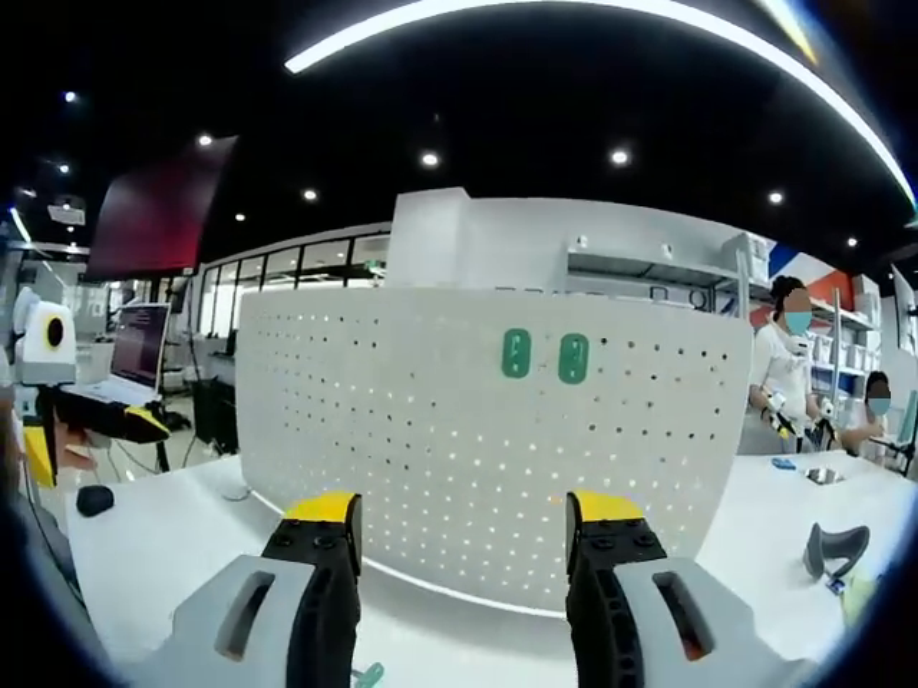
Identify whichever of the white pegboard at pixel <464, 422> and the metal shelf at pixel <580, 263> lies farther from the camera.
The metal shelf.
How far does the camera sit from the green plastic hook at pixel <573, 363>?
Around 10.1 in.
